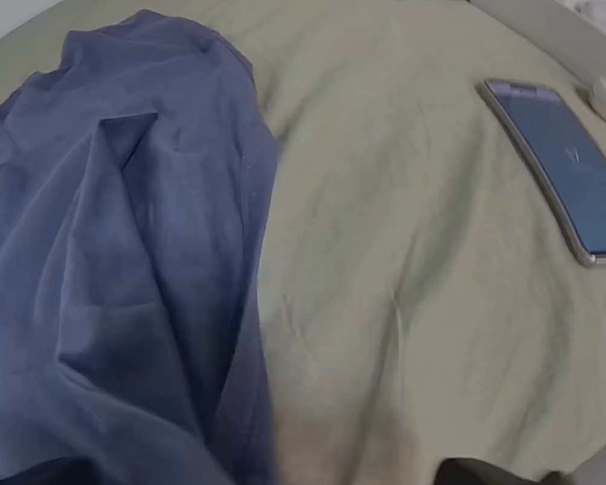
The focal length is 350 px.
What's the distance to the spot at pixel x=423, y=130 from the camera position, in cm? 20.2
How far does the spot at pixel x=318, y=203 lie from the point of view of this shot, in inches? 6.8
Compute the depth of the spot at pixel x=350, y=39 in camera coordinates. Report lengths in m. 0.276
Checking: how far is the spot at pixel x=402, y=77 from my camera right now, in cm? 23.8
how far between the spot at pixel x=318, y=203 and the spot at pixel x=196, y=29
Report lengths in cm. 30.8
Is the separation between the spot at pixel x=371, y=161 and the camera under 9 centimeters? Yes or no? No.
